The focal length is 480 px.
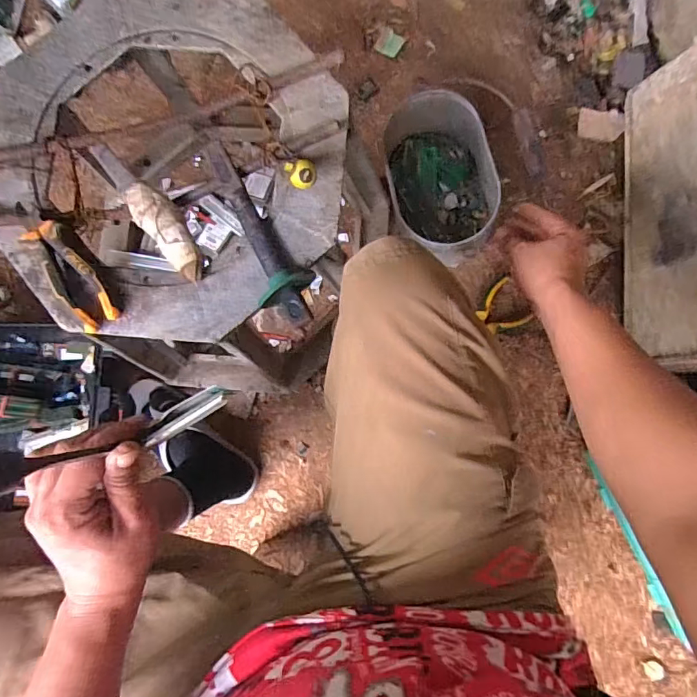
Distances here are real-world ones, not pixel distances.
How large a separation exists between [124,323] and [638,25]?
3.574 ft

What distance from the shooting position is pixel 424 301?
0.381 meters

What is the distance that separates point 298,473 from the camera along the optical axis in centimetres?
85.3

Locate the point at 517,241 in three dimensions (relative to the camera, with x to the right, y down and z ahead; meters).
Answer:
(0.173, -0.110, 0.496)

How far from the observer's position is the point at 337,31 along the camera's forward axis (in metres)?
0.908

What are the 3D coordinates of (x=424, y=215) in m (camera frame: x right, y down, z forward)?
(0.131, -0.228, 0.828)

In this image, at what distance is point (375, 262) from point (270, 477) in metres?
0.566

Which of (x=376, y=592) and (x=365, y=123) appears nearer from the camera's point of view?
(x=376, y=592)

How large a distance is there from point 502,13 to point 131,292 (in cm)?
84.7

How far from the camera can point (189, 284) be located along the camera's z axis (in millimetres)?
504

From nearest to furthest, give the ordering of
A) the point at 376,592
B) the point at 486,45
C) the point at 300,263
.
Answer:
the point at 376,592
the point at 300,263
the point at 486,45

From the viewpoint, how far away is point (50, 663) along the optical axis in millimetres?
307

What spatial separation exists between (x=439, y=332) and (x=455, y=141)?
56.9cm

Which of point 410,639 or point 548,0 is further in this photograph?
point 548,0

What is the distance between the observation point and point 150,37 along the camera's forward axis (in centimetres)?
53.8

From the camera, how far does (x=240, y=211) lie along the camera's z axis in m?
0.506

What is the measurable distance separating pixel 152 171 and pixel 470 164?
570 millimetres

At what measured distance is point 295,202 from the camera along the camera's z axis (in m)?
0.516

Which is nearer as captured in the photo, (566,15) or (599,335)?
(599,335)

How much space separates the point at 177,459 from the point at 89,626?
48.4 cm

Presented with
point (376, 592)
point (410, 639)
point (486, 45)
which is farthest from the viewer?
point (486, 45)

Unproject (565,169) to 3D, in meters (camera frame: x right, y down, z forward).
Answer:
(0.380, -0.313, 0.849)

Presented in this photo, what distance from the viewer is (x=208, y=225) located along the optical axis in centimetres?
87.2
